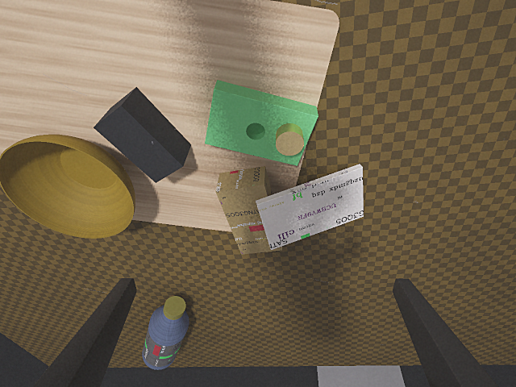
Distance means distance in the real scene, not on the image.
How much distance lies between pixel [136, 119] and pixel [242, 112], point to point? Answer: ~84 mm
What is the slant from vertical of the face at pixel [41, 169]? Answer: ~46 deg
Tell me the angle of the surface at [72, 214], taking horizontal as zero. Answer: ~58 deg
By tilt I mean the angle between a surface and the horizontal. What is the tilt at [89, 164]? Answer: ~0 deg
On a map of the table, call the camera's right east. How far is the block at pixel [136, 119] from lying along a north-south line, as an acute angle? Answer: ~38 deg
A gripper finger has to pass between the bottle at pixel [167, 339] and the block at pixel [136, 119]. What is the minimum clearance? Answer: ~232 mm
